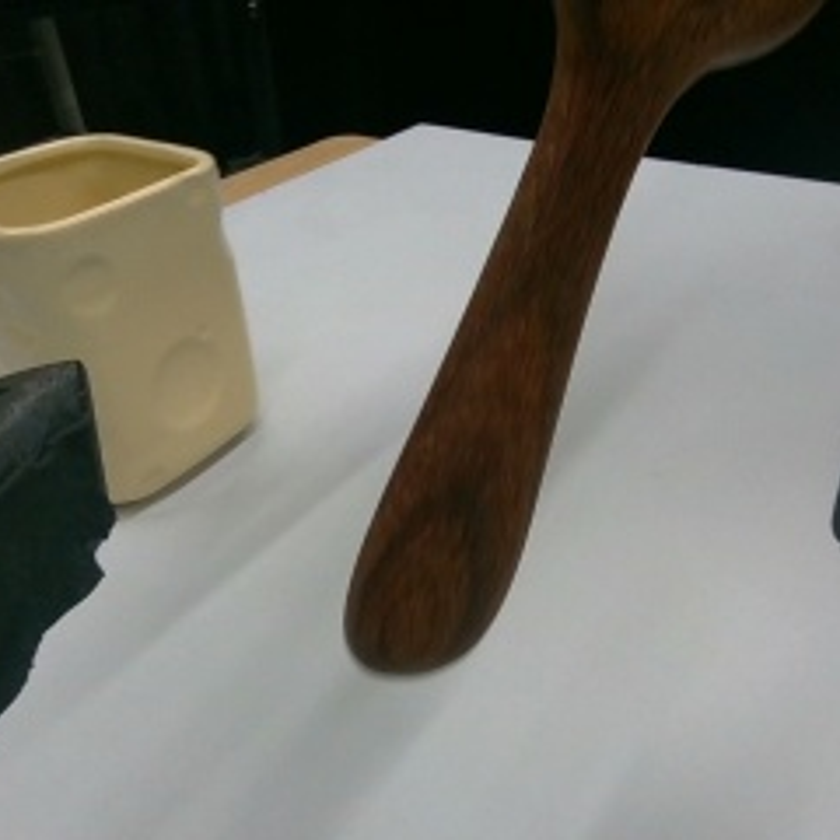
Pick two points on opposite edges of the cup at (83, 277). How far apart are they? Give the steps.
Real size: about 13.6 cm
Opposite edges: (44, 143), (148, 496)
Apparent size = sqrt((148 - 44)^2 + (496 - 143)^2) = 368 px
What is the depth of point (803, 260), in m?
0.425
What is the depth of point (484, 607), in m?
0.119
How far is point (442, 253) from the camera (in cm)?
45.5
